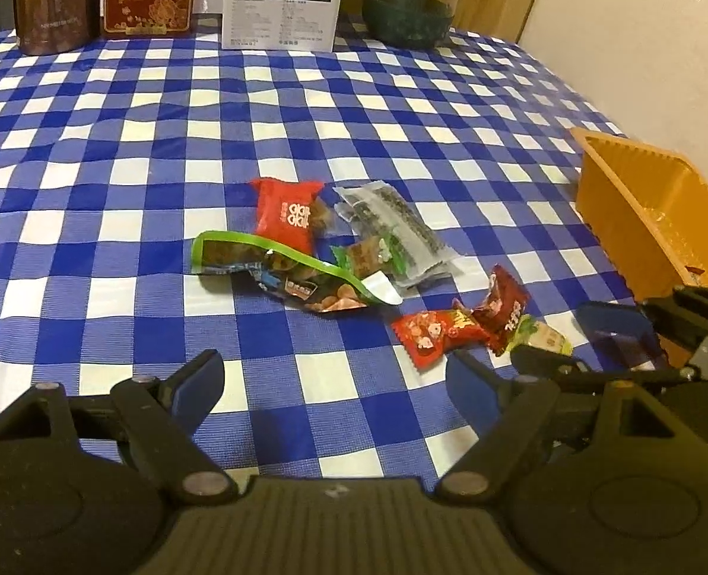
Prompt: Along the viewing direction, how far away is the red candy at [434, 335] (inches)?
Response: Looking through the camera, the red candy at [434, 335] is about 9.3 in away.

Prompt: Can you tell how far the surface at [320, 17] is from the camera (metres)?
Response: From where the picture was taken, the surface at [320, 17] is about 0.441 m away.

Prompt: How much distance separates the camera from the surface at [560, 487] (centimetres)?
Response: The surface at [560, 487] has a depth from the camera of 5.9 cm.

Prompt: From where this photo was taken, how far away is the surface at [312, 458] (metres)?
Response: The range from the camera to the surface at [312, 458] is 0.195 m.

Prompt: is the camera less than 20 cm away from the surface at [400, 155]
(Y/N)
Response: N

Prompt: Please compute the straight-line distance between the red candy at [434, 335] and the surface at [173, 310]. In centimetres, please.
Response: The red candy at [434, 335] and the surface at [173, 310] are 14.2 cm apart.

